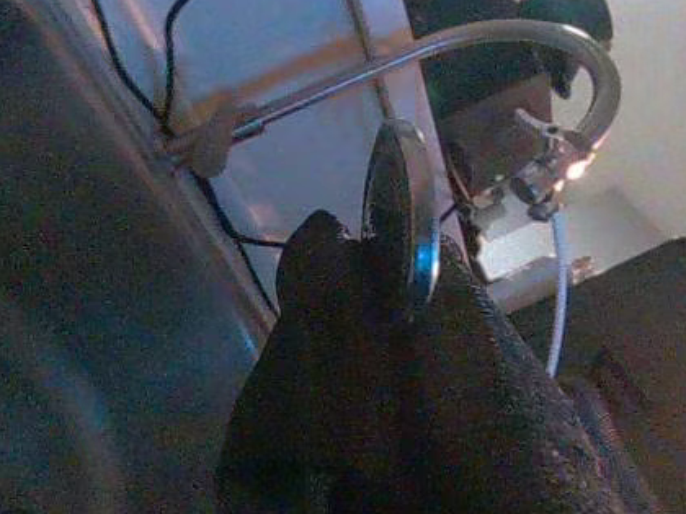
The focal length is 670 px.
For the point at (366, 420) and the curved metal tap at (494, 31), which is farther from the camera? The curved metal tap at (494, 31)
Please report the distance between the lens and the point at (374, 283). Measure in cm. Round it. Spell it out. Eight centimetres
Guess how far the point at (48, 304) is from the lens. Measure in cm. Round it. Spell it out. Fifty-two centimetres
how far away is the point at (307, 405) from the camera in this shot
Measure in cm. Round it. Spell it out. Six centimetres
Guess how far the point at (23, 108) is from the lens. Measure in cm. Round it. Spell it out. Forty-one centimetres
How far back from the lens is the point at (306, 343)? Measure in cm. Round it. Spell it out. Seven centimetres
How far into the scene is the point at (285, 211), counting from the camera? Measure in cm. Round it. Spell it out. Sixty-seven centimetres
